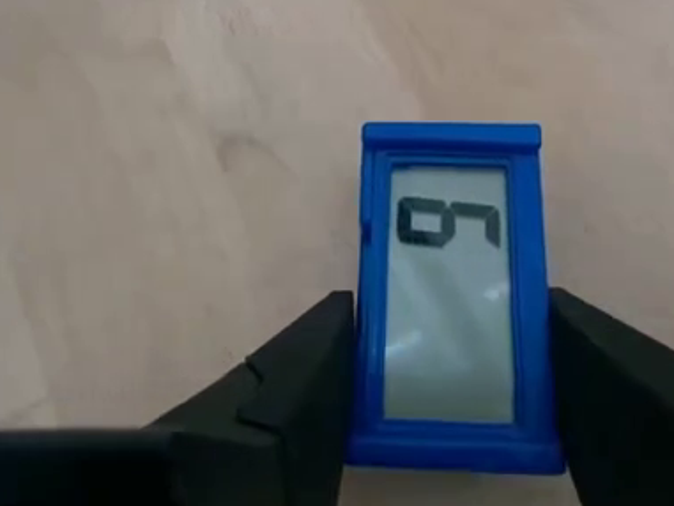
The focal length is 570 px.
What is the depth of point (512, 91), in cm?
14.3
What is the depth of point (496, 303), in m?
0.096
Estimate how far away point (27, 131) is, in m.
0.135
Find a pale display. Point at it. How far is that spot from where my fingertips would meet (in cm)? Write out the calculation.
Where the fingertips would meet: at (443, 313), depth ≈ 10.9 cm
Pale display: at (450, 381), depth ≈ 9.2 cm
Forward = object depth − fingertip depth = 9.2 − 10.9 = -1.7 cm
Right of the fingertips ≈ -0.1 cm
Down from the fingertips ≈ 0.8 cm
Total distance = √(forward² + right² + down²) = √((-1.7)² + (-0.1)² + 0.8²) = 1.9 cm
